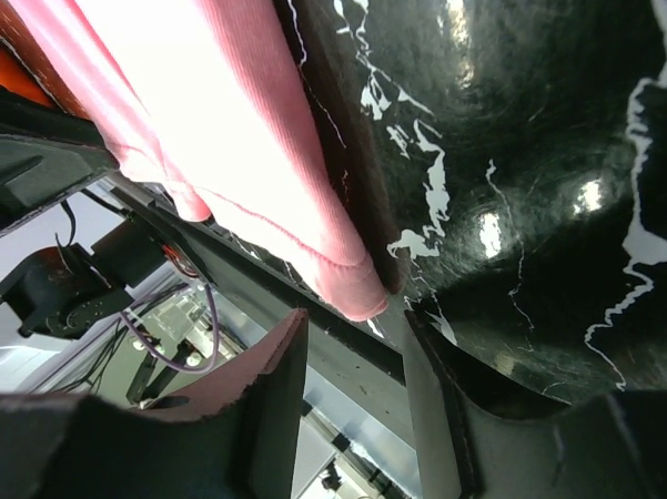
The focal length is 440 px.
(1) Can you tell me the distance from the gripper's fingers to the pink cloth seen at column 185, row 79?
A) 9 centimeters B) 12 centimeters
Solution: A
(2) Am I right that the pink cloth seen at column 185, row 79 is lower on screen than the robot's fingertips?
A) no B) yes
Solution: A
